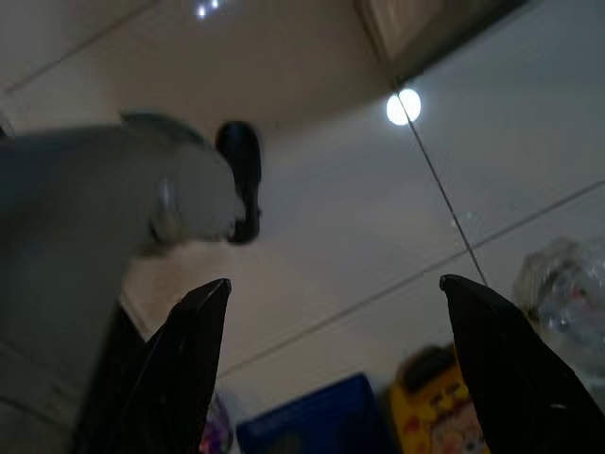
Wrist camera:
The depth of the surface at [131, 27] is 57.3 cm.
The camera is separated from the surface at [350, 379] by 69.2 cm.
The distance from the camera to the surface at [539, 300] is 64.4 cm.
As the crow flies, the surface at [266, 14] to the surface at [464, 215] is 44.7 cm.
